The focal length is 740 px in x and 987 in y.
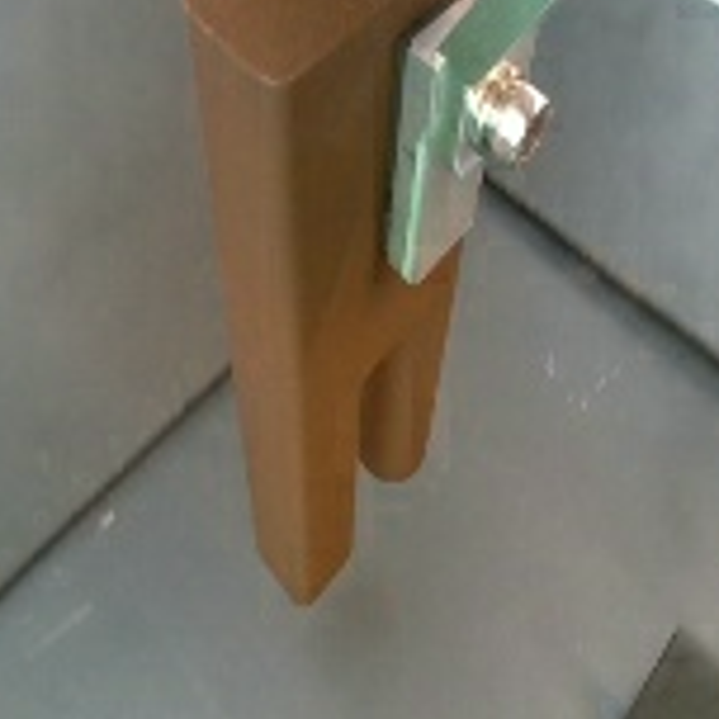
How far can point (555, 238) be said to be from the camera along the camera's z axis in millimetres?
409

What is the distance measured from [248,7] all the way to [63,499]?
249 millimetres

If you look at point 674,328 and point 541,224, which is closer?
point 674,328

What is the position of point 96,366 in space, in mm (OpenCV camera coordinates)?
(-117, 2, 326)

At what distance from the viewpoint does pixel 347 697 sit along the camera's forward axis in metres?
0.297

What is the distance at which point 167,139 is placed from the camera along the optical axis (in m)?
0.340

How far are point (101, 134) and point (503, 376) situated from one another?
8.18 inches

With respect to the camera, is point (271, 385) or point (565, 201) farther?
point (565, 201)

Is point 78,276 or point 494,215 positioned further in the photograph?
point 494,215

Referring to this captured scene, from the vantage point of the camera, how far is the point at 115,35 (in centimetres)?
32.5

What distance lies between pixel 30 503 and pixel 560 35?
1.044ft

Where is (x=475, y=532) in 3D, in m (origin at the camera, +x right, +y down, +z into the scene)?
(0.051, 0.057, 0.330)

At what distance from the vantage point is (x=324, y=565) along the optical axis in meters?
0.223

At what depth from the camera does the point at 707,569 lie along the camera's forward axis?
0.323 metres

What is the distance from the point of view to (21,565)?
1.025 ft

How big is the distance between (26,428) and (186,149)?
0.393 feet

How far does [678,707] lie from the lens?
27.3cm
